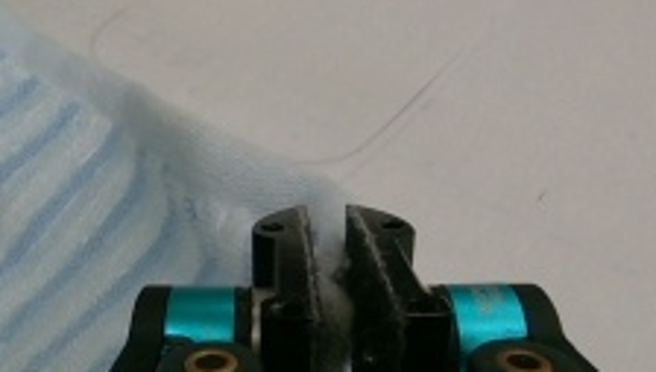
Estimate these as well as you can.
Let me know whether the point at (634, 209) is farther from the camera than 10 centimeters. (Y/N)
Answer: Y
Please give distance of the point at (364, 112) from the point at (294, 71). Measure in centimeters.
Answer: 3.8
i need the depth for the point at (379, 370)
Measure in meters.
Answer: 0.084
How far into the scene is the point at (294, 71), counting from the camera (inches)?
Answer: 10.4
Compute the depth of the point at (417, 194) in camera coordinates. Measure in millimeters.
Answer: 219
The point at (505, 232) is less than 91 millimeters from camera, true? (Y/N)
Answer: N
